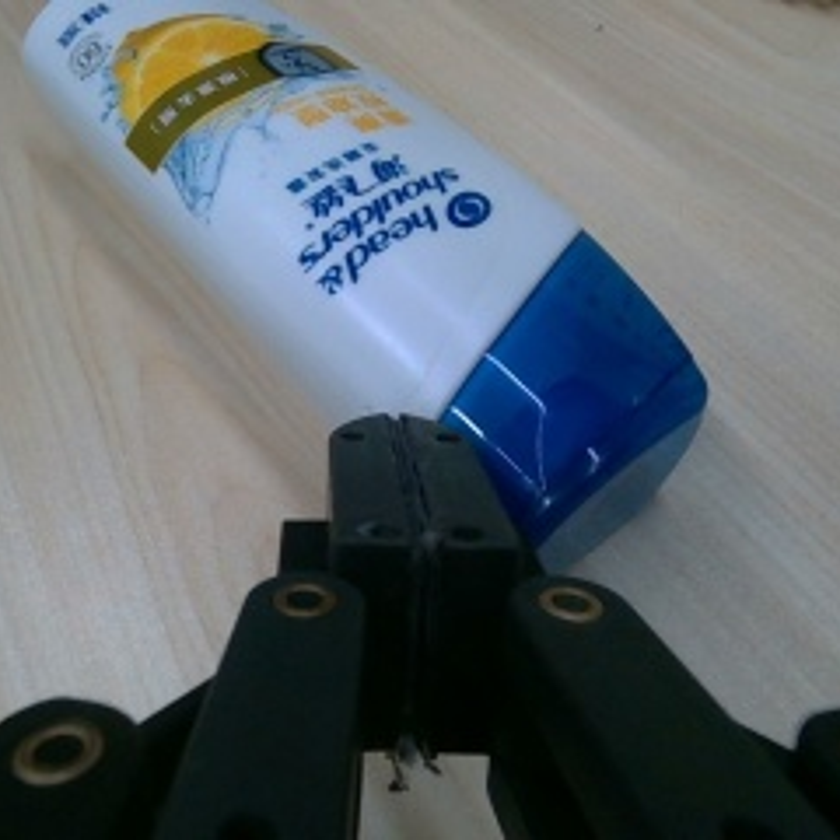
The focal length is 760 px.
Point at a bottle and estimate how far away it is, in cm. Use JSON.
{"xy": [439, 306], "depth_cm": 11.4}
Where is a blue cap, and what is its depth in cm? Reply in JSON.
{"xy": [579, 404], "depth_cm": 10.5}
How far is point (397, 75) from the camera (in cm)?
19.5
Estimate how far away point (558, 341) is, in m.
0.109
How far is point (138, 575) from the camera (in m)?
0.138
